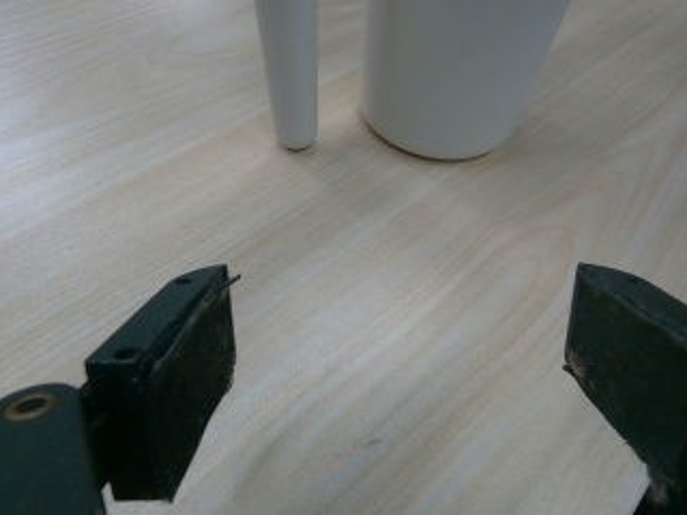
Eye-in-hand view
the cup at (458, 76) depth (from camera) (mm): 161
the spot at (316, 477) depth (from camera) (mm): 115
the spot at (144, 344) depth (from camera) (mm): 66
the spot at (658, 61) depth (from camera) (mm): 269
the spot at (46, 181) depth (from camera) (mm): 174
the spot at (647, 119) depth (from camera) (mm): 226
